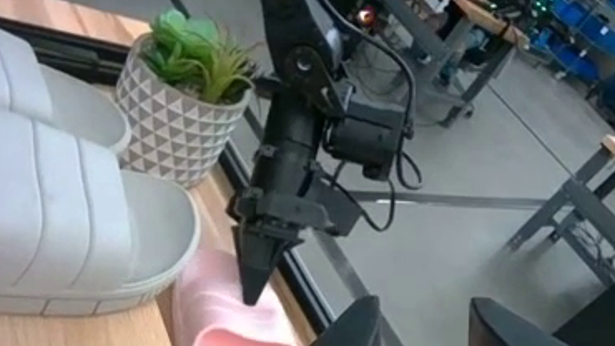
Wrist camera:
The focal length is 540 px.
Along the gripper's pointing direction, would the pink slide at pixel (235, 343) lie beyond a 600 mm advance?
no
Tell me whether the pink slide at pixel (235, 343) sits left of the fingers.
yes
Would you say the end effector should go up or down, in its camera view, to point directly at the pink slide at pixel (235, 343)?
down
